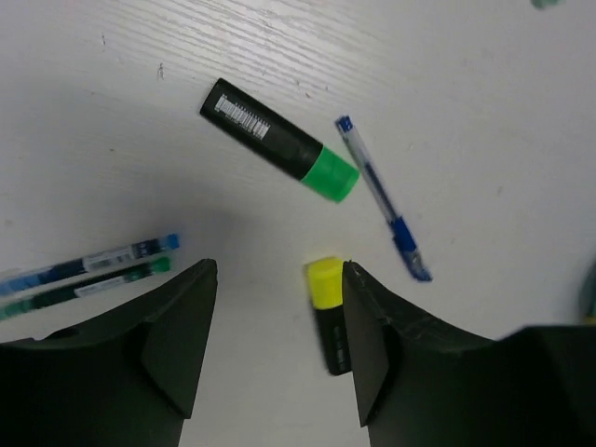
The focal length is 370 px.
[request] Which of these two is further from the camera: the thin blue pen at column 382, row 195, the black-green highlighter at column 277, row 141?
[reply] thin blue pen
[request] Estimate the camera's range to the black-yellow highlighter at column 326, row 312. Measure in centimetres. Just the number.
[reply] 27.0
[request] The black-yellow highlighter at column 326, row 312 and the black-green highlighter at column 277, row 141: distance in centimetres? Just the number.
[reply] 13.0
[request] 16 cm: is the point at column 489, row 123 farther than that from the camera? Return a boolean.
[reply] True
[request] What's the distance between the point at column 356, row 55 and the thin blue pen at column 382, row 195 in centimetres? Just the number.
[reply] 9.4
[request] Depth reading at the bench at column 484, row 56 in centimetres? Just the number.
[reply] 24.4
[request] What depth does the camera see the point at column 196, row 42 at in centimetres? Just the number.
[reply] 20.2
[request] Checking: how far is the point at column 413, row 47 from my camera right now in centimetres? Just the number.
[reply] 23.1
